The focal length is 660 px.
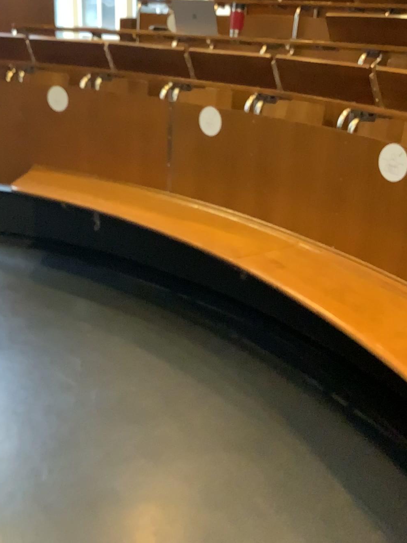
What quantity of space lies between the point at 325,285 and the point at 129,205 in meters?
1.26

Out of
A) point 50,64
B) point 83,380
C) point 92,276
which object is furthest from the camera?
point 50,64

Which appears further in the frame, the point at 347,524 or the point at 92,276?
the point at 92,276

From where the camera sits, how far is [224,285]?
348 cm

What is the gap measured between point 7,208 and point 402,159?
2.67 meters

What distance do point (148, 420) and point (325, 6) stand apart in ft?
10.3

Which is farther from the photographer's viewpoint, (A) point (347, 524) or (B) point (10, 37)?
(B) point (10, 37)

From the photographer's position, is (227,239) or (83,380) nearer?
(83,380)

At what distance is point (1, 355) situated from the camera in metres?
2.85

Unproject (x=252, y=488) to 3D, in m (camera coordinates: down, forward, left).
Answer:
(0.69, 2.18, -0.16)

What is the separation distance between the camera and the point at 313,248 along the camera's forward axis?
2.84 m

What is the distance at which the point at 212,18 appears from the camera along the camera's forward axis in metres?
4.16

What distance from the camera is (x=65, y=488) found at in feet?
7.00

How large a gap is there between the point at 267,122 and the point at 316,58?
352mm

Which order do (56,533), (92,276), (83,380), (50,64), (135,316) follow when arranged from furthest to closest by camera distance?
(50,64)
(92,276)
(135,316)
(83,380)
(56,533)

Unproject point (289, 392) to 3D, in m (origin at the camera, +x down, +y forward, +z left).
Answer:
(0.48, 2.69, -0.34)

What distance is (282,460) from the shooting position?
7.58 feet

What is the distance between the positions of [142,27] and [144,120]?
1.12m

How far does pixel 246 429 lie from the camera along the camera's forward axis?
96.6 inches

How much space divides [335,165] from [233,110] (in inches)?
26.3

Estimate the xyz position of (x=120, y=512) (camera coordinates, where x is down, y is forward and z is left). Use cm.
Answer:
(73, 205, 25)

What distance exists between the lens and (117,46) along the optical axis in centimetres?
356

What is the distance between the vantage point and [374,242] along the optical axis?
8.54 feet
